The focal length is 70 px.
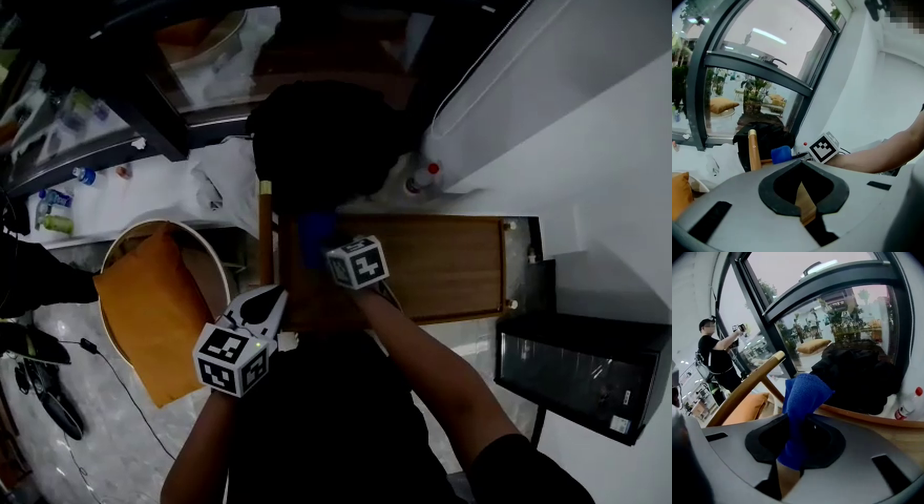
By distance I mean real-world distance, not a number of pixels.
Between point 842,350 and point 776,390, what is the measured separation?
383 mm

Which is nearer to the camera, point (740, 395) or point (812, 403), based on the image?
point (812, 403)

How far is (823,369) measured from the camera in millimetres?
329

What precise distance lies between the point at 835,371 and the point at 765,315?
0.650 m

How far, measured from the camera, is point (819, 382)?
10.1 centimetres

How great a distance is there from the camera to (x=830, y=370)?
11.62 inches

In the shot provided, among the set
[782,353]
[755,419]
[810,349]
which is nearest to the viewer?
[782,353]

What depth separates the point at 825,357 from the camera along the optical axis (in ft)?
1.364

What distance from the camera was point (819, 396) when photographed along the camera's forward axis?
95mm

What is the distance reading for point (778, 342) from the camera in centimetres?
61.8

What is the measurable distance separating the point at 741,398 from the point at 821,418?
149 millimetres

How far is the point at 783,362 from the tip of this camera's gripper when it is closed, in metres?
0.632

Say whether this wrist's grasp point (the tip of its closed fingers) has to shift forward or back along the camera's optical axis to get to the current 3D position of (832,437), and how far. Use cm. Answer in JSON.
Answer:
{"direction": "back", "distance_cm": 5.7}

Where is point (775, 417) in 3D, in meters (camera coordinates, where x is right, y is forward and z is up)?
(-0.028, 0.085, -0.050)

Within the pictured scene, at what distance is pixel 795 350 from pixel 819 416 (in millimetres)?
796

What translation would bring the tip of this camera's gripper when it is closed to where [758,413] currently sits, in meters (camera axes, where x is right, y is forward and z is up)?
(-0.256, 0.336, -0.193)

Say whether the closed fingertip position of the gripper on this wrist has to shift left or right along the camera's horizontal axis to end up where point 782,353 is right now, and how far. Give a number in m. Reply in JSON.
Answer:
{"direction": "left", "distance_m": 0.033}

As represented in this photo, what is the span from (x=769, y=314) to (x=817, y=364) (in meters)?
0.531

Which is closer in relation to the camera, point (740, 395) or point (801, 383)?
point (801, 383)

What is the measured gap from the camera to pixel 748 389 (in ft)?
0.448

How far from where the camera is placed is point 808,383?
0.098 meters

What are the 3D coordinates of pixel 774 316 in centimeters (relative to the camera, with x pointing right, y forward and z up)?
(-17.4, 45.0, 46.3)

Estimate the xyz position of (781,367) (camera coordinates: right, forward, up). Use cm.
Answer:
(-16.1, 73.6, 10.2)

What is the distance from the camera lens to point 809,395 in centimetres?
9.5

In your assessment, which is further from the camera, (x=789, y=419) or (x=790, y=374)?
(x=790, y=374)

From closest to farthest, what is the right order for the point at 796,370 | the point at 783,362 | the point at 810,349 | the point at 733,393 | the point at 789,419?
the point at 789,419 → the point at 733,393 → the point at 783,362 → the point at 796,370 → the point at 810,349

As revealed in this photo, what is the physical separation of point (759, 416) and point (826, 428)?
1.719 ft
